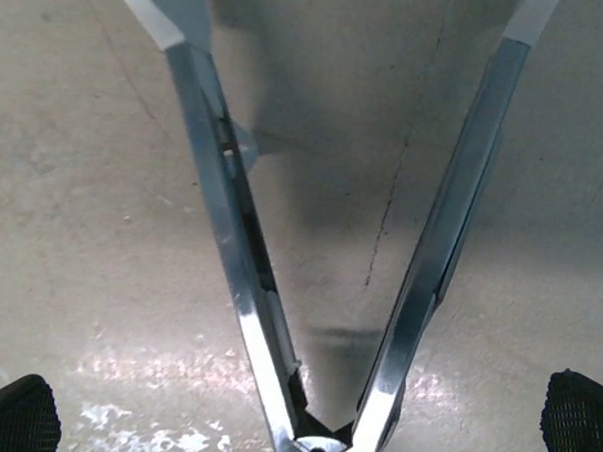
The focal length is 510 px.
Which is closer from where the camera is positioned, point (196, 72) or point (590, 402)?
point (590, 402)

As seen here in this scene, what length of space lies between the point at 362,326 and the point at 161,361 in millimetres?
74

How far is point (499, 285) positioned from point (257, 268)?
80 mm

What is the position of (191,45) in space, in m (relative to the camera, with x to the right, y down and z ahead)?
(-0.029, -0.048, 0.133)

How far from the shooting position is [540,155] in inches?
6.23

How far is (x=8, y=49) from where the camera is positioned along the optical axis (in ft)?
0.580

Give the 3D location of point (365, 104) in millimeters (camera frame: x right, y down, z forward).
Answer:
(21, -39, 163)

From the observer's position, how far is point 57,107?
0.581 ft

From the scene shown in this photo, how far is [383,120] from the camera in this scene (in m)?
0.163

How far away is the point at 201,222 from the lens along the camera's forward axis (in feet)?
0.575

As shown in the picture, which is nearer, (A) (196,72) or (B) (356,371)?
(A) (196,72)

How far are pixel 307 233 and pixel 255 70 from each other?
0.186 ft

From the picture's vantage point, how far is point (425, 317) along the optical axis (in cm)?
12.9

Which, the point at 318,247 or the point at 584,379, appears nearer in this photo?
the point at 584,379

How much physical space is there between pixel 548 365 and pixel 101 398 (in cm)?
15.9

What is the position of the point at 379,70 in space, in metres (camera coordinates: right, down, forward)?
(0.025, -0.050, 0.162)

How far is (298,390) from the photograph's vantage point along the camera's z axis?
14.5cm

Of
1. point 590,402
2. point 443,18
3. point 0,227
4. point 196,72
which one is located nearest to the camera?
point 590,402

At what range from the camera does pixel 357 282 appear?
17.0 cm

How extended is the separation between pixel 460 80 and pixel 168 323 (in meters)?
0.129

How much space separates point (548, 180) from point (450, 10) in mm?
61

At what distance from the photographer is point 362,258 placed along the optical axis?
16.9 centimetres

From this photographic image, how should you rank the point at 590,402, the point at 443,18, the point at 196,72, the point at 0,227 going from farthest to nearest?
the point at 0,227 → the point at 443,18 → the point at 196,72 → the point at 590,402
